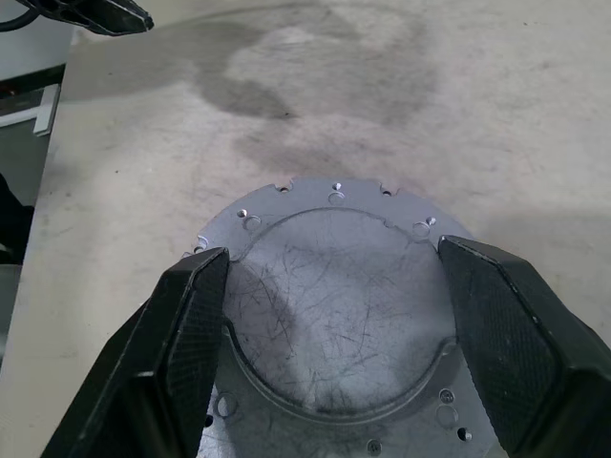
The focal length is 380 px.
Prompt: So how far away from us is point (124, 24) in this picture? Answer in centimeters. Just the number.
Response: 13.5

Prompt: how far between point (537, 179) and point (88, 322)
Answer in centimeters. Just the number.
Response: 21.5

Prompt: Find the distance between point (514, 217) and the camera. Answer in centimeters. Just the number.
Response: 16.2

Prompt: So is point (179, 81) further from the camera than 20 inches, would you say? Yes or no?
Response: no

